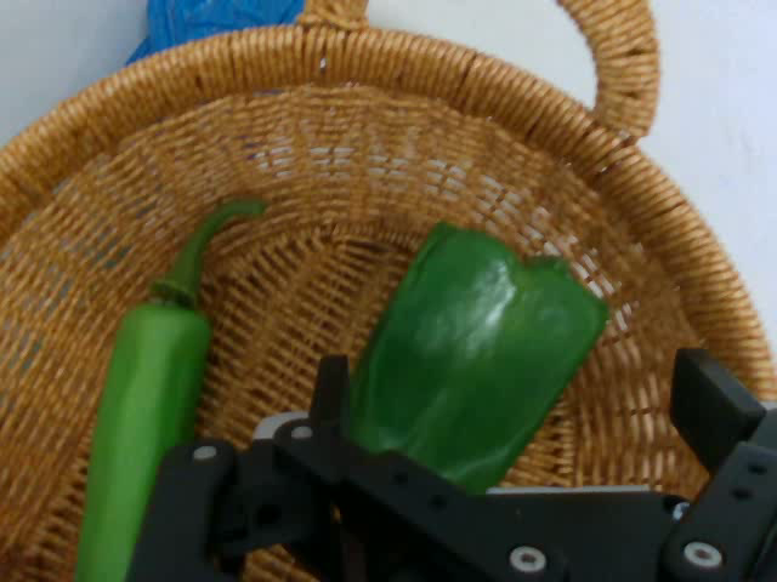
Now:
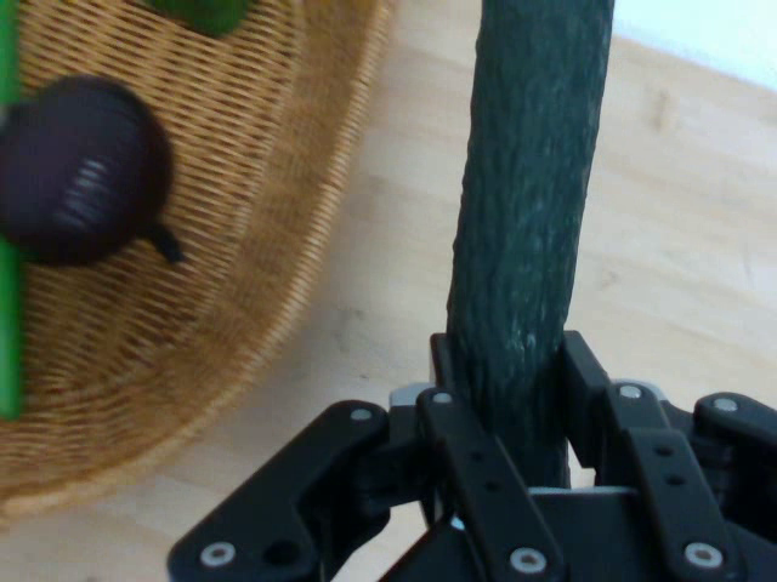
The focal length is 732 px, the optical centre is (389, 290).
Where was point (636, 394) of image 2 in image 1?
moved
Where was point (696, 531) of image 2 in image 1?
on the gripper
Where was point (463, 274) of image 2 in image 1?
out of view
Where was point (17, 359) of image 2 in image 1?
out of view
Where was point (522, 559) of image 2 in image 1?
on the gripper
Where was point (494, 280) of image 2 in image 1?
out of view
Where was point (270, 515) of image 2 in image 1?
on the gripper
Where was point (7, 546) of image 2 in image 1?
out of view
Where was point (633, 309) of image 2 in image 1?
out of view
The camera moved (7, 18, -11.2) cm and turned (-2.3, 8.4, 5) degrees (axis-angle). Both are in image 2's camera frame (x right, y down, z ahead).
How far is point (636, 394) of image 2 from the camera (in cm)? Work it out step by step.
In image 1: it moved, so can't triangulate
Estimated depth: about 14.9 cm
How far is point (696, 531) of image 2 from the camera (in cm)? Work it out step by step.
In image 1: it moves with the camera, so can't triangulate
Estimated depth: about 10.0 cm
